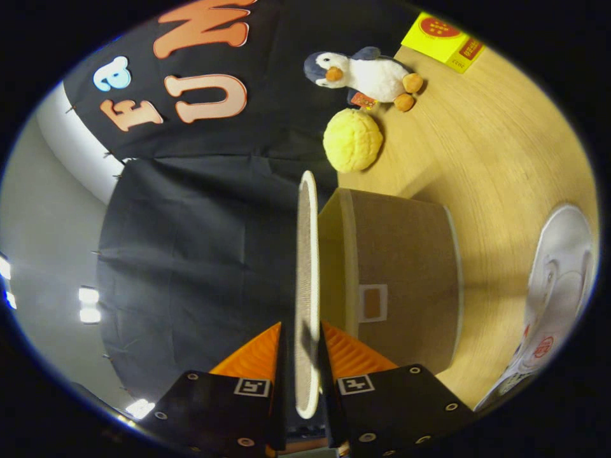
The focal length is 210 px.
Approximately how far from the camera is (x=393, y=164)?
382mm

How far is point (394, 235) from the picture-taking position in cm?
19.4

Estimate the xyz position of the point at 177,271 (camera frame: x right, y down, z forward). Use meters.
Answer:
(-0.603, 0.228, 0.833)

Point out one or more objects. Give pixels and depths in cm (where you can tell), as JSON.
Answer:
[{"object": "plush penguin", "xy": [366, 75]}, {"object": "yellow knobbly ball", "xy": [352, 140], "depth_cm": 38.5}, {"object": "wooden table", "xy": [494, 159]}, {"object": "storage box", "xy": [405, 280], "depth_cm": 17.9}, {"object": "white shoe", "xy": [557, 299]}, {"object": "flat yellow packet", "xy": [443, 41]}]

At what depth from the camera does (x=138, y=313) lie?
0.721m

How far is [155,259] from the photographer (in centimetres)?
82.8

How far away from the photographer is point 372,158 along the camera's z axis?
1.378 feet

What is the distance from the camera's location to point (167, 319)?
2.472 feet

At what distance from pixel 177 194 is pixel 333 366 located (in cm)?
114.0

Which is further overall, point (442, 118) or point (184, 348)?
point (184, 348)

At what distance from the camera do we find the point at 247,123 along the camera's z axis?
2.545ft

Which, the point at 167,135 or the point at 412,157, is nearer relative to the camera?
the point at 412,157

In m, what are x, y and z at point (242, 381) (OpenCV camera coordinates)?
(-0.025, 0.071, 0.059)

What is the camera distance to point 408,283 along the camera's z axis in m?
0.179

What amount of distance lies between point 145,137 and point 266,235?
906 mm

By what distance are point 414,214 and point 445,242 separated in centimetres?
6.2

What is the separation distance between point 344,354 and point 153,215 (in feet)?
3.787
